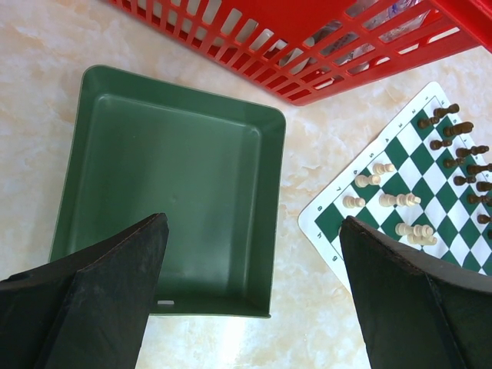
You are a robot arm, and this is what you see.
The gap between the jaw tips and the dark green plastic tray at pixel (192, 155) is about 7.5 in.
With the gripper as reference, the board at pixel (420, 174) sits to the right.
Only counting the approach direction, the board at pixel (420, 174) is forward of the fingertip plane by 8.5 in.
